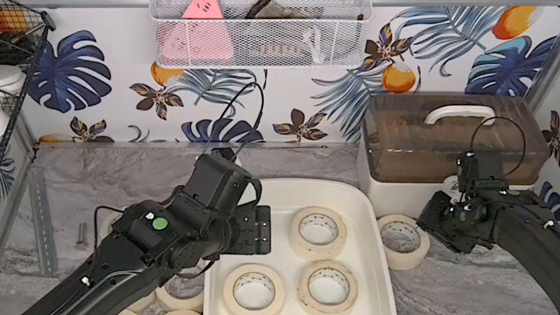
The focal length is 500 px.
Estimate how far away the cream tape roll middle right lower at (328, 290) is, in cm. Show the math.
Real size ≈ 11.1 cm
Edge pixels: (307, 269), (349, 311)
Apparent size = sqrt((349 - 307)^2 + (311 - 269)^2) = 59 px
Depth = focal length * real size / apparent size = 500 * 11.1 / 59 = 94.1 cm
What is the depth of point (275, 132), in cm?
123.4
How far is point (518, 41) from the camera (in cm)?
104.0
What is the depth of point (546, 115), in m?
1.12
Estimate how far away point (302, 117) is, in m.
1.20
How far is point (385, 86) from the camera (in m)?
1.13
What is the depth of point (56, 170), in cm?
117.9
